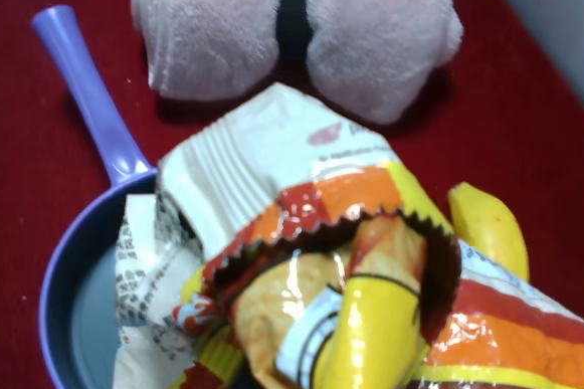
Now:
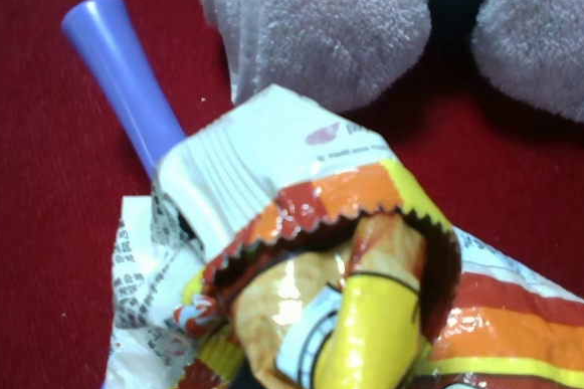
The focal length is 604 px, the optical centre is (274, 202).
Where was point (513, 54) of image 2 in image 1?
[325, 75]
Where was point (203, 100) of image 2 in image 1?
[128, 81]
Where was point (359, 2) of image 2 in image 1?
[232, 31]
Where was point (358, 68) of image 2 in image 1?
[231, 72]
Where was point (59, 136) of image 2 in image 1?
[21, 96]
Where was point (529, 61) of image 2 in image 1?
[335, 80]
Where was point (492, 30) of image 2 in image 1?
[314, 58]
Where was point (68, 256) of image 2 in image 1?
[24, 179]
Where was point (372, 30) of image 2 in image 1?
[240, 50]
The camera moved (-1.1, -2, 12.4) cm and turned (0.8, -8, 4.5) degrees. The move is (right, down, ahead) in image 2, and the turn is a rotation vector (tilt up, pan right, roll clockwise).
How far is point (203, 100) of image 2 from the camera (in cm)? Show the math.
Same point in image 1: (128, 81)
Lens distortion: small
Without the rotation = (128, 81) rotated by (-0.8, 8, -4.5) degrees = (207, 101)
Shift in x = 207 - 203 = 4 px, too small to triangulate
Depth by eye ~ 25.9 cm
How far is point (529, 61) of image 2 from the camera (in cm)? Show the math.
Same point in image 1: (335, 80)
Lens distortion: small
Without the rotation = (335, 80) rotated by (-0.8, 8, -4.5) degrees = (412, 78)
Shift in x = 412 - 529 = -117 px
Pixels from centre = 412 - 274 = 138 px
Depth = (focal length * move right - pixels from centre * move ahead) / shift = (604 * (-1.1) - 138 * 12.4) / (-117) = (-664.4 - 1711.2) / (-117) = -2375.6 / (-117) = 20.3 cm
